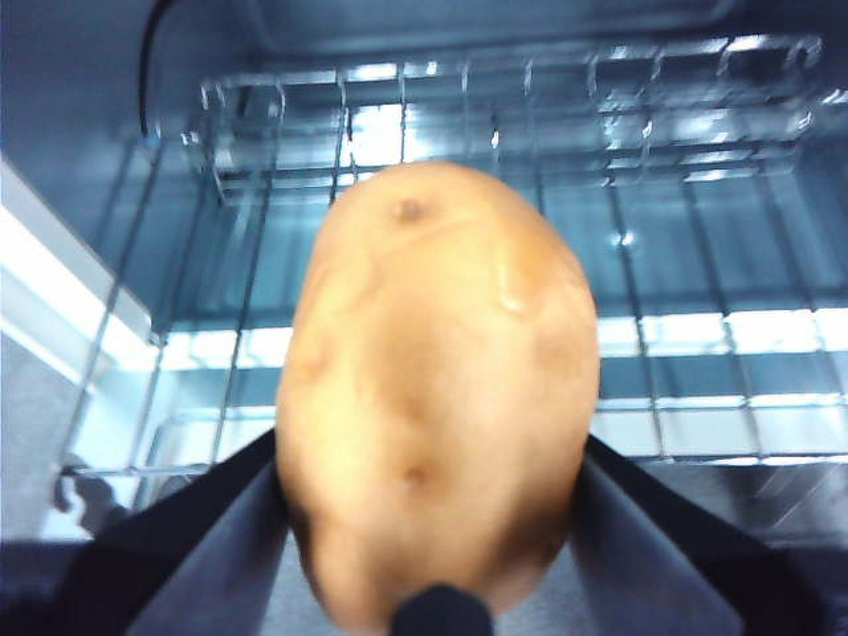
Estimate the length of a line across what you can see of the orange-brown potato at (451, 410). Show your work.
Actual span ≈ 5.1 cm
Opposite edges: (282, 371), (585, 441)
Span in pixels = √((585 - 282)² + (441 - 371)²) = 311 px
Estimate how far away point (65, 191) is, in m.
0.17
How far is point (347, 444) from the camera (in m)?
0.09
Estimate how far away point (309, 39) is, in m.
0.30
